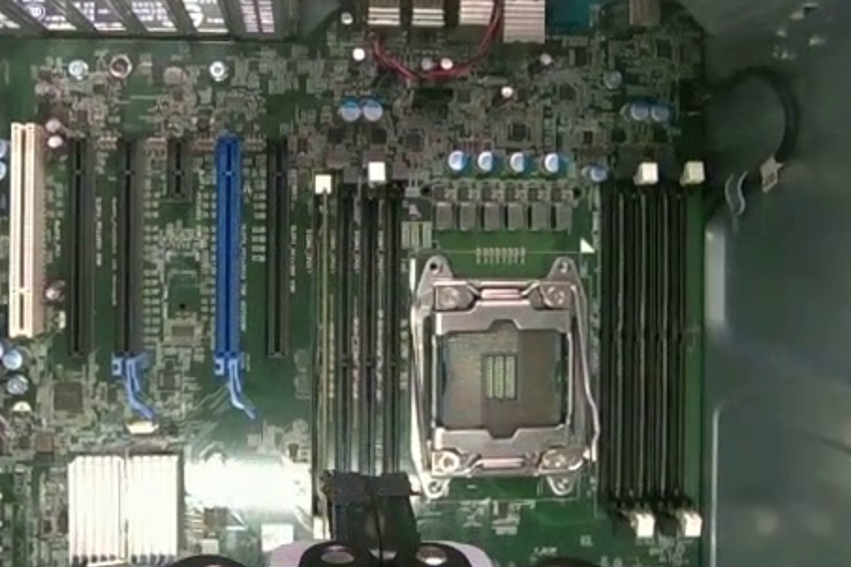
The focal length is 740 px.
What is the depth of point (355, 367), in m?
0.32
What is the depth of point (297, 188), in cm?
31.7
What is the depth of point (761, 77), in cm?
28.2
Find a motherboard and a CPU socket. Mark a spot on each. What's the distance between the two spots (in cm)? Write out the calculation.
Motherboard: at (252, 269), depth: about 31.6 cm
CPU socket: at (504, 391), depth: about 31.9 cm
Offset in the image plane: about 12.1 cm
Depth offset = 31.9 - 31.6 = 0.3 cm
Distance = sqrt(offset in the image plane^2 + depth offset^2) = sqrt(12.1^2 + 0.3^2) = 12.1 cm
